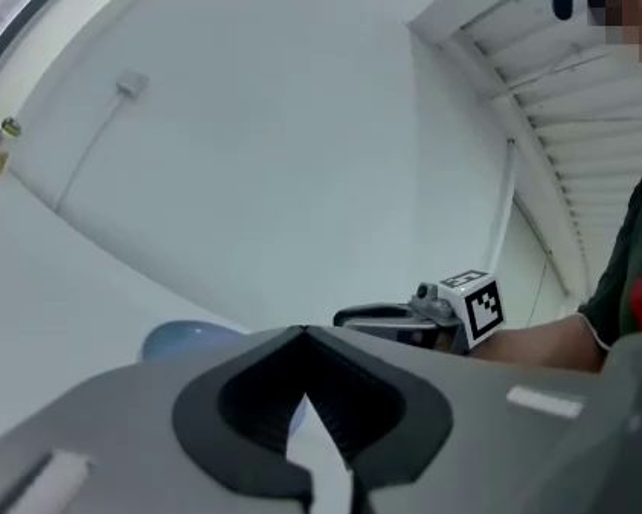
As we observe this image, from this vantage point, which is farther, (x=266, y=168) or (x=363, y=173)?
(x=363, y=173)

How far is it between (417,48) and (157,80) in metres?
1.257

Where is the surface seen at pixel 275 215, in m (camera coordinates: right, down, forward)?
(-0.153, -0.136, 0.743)

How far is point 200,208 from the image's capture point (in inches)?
25.53

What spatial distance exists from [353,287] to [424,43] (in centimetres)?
136.6

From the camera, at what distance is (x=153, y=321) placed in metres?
0.479

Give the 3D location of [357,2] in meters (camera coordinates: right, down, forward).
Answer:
(0.207, -1.222, 0.698)

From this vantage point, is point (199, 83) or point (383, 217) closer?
point (199, 83)

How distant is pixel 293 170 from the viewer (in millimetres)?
740

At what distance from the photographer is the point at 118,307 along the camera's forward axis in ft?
1.444

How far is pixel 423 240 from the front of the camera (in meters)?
1.024

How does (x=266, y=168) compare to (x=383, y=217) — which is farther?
(x=383, y=217)

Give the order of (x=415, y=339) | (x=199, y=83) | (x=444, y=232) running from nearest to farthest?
(x=415, y=339)
(x=199, y=83)
(x=444, y=232)

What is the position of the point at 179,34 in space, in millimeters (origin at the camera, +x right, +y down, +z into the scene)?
(-505, -770, 487)

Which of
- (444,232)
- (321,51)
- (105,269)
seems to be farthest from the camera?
(444,232)

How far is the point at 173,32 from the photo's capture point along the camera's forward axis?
1.562 ft

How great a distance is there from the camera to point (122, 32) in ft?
1.305

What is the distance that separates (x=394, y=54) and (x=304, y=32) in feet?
1.541

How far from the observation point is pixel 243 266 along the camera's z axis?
72.9 cm

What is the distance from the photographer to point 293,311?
0.821 m

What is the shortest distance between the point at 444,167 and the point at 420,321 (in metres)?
1.066

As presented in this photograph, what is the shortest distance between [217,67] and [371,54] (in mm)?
685

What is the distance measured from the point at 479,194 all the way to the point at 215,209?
1.402m
